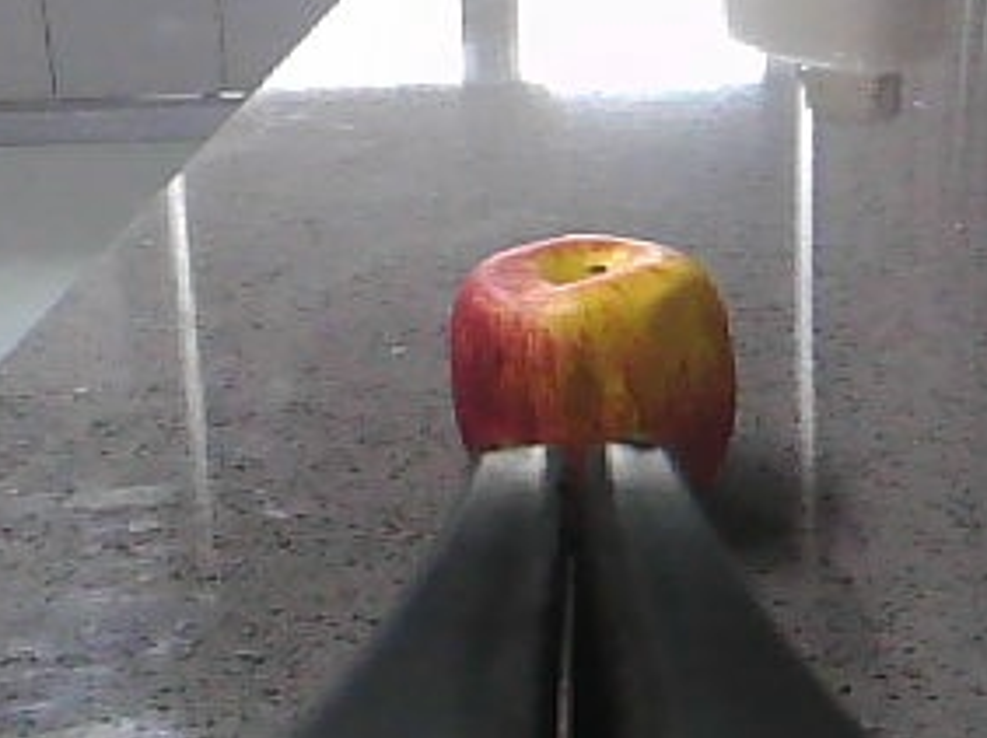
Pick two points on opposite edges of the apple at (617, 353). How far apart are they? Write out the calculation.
Physical span ≈ 7.4 cm
Opposite edges: (448, 333), (736, 368)
Span in pixels = √((736 − 448)² + (368 − 333)²) = 290 px
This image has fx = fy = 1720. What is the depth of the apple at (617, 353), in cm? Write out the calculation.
Depth = focal length × physical span ÷ span in pixels = 1720 × 7.4 ÷ 290 = 43.9 cm
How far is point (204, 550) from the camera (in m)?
0.436
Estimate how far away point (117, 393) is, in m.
0.541
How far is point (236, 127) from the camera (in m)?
0.893
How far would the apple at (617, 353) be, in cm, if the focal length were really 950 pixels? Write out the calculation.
Depth = focal length × physical span ÷ span in pixels = 950 × 7.4 ÷ 290 = 24.2 cm
